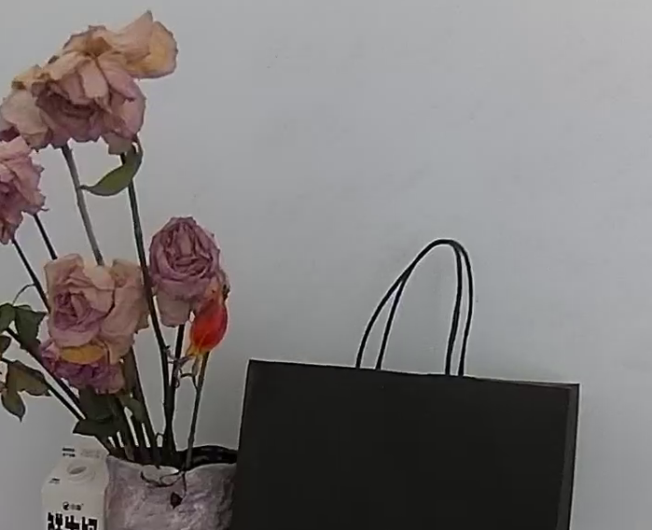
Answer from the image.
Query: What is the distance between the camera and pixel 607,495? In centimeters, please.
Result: 49.2 cm
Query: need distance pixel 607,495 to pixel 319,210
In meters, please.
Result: 0.352 m
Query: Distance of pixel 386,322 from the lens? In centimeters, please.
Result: 58.9 cm
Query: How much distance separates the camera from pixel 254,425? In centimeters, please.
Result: 51.6 cm
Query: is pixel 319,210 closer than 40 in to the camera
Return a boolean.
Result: true
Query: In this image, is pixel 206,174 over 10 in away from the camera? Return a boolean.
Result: true
